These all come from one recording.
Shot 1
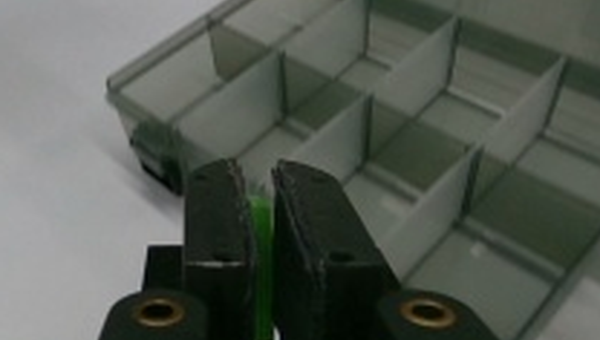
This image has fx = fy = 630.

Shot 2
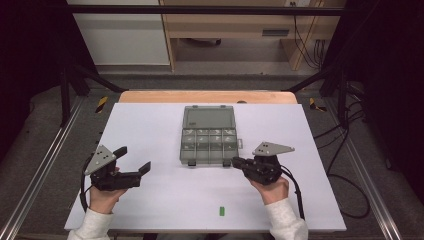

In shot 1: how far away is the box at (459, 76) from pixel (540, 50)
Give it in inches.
~1.7 inches.
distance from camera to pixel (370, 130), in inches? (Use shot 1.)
~10.7 inches.
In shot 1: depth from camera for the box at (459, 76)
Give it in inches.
~12.0 inches.
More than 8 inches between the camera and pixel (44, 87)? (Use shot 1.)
Yes.
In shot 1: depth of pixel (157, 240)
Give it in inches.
~10.4 inches.
